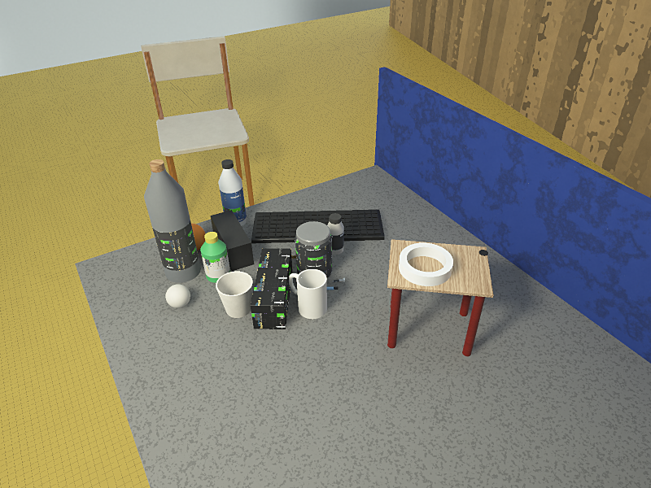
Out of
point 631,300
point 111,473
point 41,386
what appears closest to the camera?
point 631,300

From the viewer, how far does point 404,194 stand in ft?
5.14

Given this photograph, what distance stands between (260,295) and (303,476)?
38.8 cm

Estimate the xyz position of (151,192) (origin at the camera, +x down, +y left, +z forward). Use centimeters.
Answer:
(-11.3, 37.9, 112.4)

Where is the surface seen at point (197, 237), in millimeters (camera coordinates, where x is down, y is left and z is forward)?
(-16, 330, 1325)

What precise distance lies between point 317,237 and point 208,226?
1.336 ft

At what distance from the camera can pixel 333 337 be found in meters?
1.12

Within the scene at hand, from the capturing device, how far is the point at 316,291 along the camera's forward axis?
1117 mm

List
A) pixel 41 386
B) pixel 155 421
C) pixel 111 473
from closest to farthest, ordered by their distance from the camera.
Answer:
pixel 155 421
pixel 111 473
pixel 41 386

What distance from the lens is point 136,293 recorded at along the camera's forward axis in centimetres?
124.3

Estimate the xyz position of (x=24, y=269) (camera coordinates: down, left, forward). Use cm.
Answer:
(12.6, 148.2, 253.8)

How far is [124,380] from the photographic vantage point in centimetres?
104.3

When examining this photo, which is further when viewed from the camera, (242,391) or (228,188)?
(228,188)

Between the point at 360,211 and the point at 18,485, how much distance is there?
56.36 inches

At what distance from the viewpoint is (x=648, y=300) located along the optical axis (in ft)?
3.33

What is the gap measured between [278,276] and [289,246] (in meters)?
0.22

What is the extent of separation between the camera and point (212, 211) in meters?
2.92

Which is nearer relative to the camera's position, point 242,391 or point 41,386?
point 242,391

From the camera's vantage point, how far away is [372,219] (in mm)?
1445

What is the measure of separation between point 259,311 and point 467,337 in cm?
43.7

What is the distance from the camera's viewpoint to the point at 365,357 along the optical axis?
1.08 meters

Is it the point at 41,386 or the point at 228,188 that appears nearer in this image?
the point at 228,188

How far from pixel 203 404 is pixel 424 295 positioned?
55.4 cm
